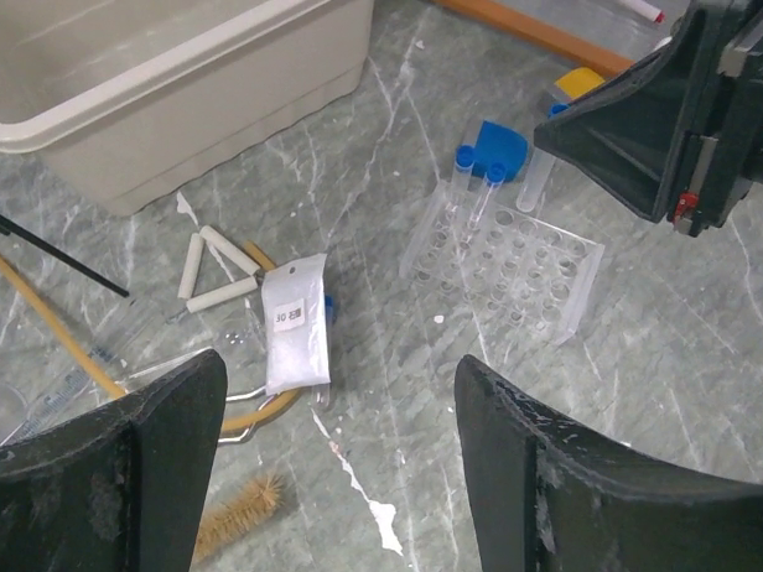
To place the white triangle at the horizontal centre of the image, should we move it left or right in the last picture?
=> right
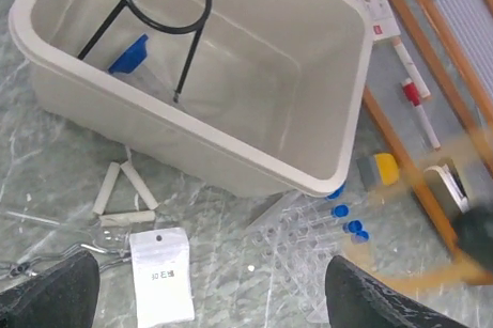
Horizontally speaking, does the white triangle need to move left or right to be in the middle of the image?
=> right
